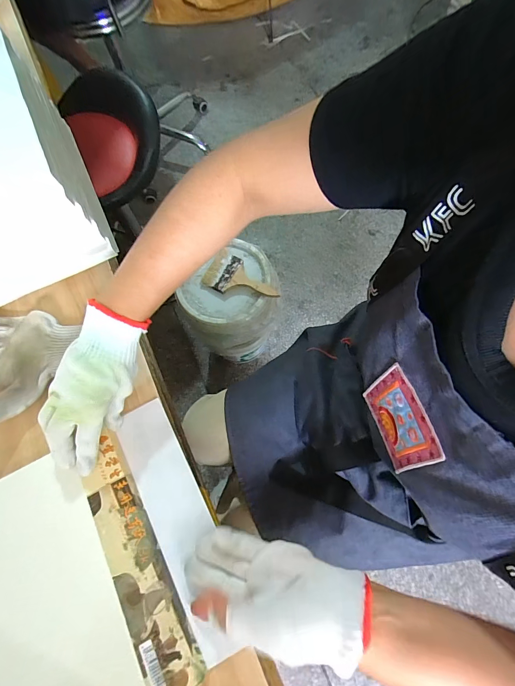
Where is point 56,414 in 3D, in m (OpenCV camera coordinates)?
(-0.199, 0.071, 0.323)

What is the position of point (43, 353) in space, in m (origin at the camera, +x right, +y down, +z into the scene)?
(-0.270, 0.013, 0.411)

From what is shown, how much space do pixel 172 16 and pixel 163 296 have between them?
2.222 metres

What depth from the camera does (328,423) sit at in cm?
45.4

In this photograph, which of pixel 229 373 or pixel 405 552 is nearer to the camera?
pixel 405 552

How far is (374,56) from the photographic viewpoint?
5.313ft

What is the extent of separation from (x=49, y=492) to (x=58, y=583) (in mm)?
89

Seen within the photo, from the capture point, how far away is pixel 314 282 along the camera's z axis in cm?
132.7

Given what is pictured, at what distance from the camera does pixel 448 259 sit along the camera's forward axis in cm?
22.0

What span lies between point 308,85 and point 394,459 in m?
1.906

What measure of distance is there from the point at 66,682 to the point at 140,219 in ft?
4.868

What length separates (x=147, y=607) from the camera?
31.5cm

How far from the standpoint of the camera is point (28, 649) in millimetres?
313

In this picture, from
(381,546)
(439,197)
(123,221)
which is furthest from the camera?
(123,221)

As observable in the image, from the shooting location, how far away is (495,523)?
21.6 cm

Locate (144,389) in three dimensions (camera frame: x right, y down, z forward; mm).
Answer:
(-139, 57, 401)

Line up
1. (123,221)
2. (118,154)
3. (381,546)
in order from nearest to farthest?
(381,546) → (118,154) → (123,221)

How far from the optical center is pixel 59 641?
0.314m

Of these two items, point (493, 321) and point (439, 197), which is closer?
point (493, 321)

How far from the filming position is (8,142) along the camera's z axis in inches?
19.31

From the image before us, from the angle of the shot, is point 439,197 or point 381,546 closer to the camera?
point 439,197

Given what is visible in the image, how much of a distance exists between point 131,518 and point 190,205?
0.322 meters

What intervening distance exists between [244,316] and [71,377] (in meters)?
0.513
